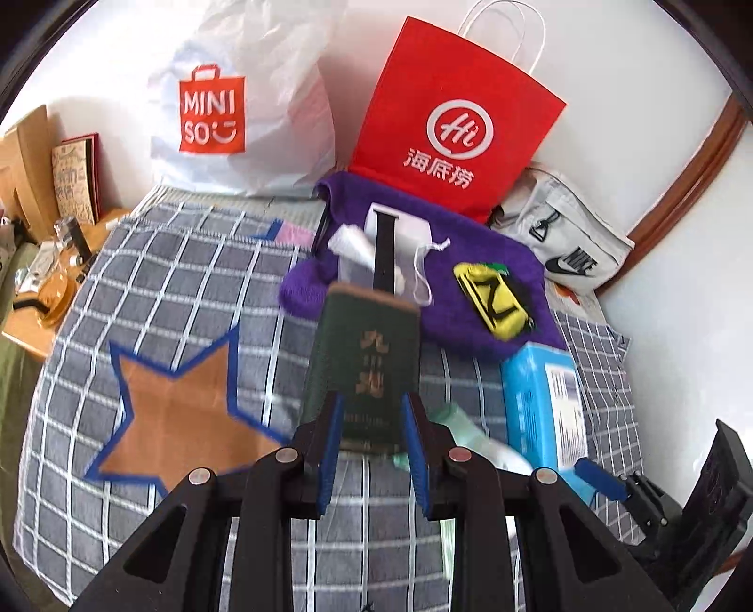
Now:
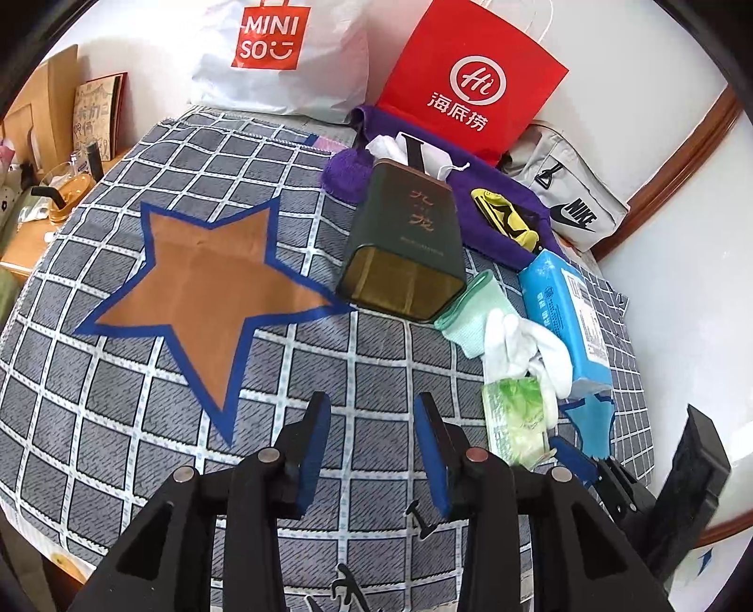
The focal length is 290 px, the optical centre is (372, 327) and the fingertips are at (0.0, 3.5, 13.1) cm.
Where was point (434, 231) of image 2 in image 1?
[383, 394]
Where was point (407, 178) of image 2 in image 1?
[361, 311]
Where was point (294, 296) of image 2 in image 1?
[258, 447]
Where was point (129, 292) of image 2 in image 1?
[118, 444]
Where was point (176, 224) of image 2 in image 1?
[144, 371]
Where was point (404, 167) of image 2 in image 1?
[360, 291]
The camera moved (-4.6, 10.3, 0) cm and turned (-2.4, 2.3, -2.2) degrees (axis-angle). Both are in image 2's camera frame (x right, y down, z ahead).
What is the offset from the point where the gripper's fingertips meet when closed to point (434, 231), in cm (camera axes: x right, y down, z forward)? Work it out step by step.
Same point in image 1: (383, 394)
Lens distortion: small
With the camera's turn undone = (383, 394) rotated by (2.4, -2.3, 2.2) degrees = (369, 381)
Disparity in y = 381 - 231 = 150 px
Pixels from centre = 381 - 327 = 54 px
Depth = (focal length * move down - pixels from centre * move ahead) / disparity = (290 * 10.3 - 54 * 0) / 150 = (2987 - 0) / 150 = 2987 / 150 = 19.9 cm
Right of the camera: about 4.5 cm
Down from the camera: about -7.0 cm
From the fingertips = (right, down, depth) - fingertips = (4.5, -7.0, 19.9) - (0.0, 3.5, 13.1) = (4.5, -10.5, 6.8) cm
Between the fingers? no
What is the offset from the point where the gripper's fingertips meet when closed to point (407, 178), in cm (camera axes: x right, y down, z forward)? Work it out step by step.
Same point in image 1: (361, 311)
Lens distortion: too large to triangulate
Depth: about 21.8 cm
Right of the camera: about 2.9 cm
Down from the camera: about -12.4 cm
From the fingertips = (right, down, depth) - fingertips = (2.9, -12.4, 21.8) - (0.0, 3.5, 13.1) = (2.9, -15.9, 8.7) cm
Between the fingers? no
